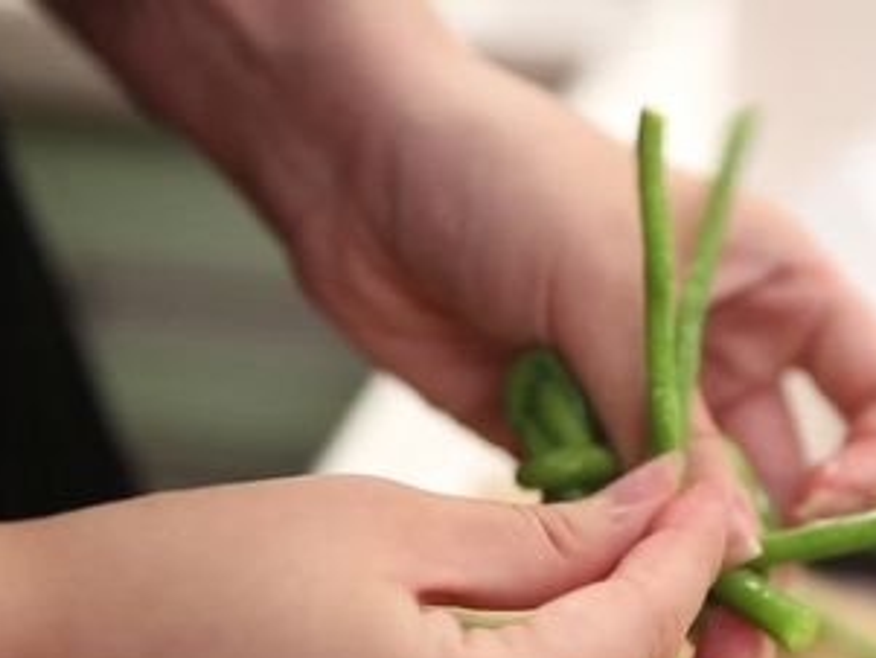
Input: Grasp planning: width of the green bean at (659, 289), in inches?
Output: About 0.2 inches, judging by the image.
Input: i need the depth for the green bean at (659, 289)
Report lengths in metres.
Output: Roughly 0.508 metres.
